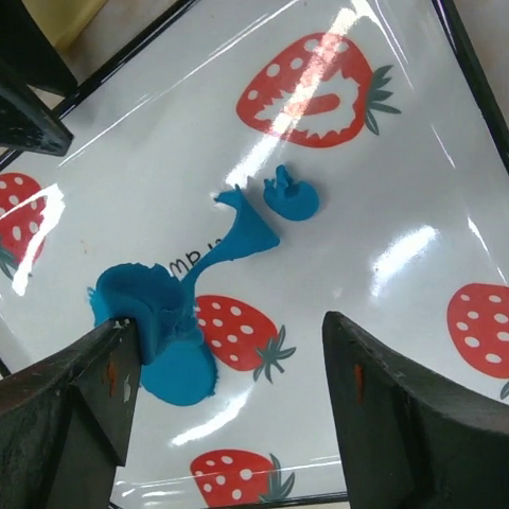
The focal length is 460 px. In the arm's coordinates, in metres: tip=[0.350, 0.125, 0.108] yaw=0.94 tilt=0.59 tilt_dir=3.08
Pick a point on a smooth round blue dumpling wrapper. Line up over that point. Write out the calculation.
Smooth round blue dumpling wrapper: pixel (180, 373)
Where the gripper would land: (293, 237)
Gap right in the picture ≈ -0.068 m
Gap up in the picture ≈ -0.099 m
Picture right, in the arm's axes = (cos(yaw), sin(yaw)) = (cos(0.94), sin(0.94)) = (0.590, 0.808)
Picture up, in the arm's axes = (-sin(yaw), cos(yaw)) = (-0.808, 0.590)
Move = gap right × picture right + gap up × picture up = -0.068 × (0.590, 0.808) + (-0.099) × (-0.808, 0.590) = (0.040, -0.113) m
Target = tip + move = (0.350, 0.125) + (0.040, -0.113) = (0.390, 0.012) m
Distance to move = √(0.040² + (-0.113)²) = 0.120 m
Lined up already (within 0.02 m)? 0.120 ≥ 0.02, so no
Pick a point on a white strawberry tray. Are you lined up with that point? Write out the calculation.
White strawberry tray: pixel (318, 85)
Where the gripper would land: (293, 237)
Gap right in the picture ≈ 0.008 m
Gap up in the picture ≈ 0.070 m
Picture right, in the arm's axes = (cos(yaw), sin(yaw)) = (cos(0.94), sin(0.94)) = (0.590, 0.808)
Picture up, in the arm's axes = (-sin(yaw), cos(yaw)) = (-0.808, 0.590)
Move = gap right × picture right + gap up × picture up = 0.008 × (0.590, 0.808) + 0.070 × (-0.808, 0.590) = (-0.052, 0.048) m
Target = tip + move = (0.350, 0.125) + (-0.052, 0.048) = (0.298, 0.173) m
Distance to move = √((-0.052)² + 0.048²) = 0.071 m
Lined up (within 0.02 m)? 0.071 ≥ 0.02, so no
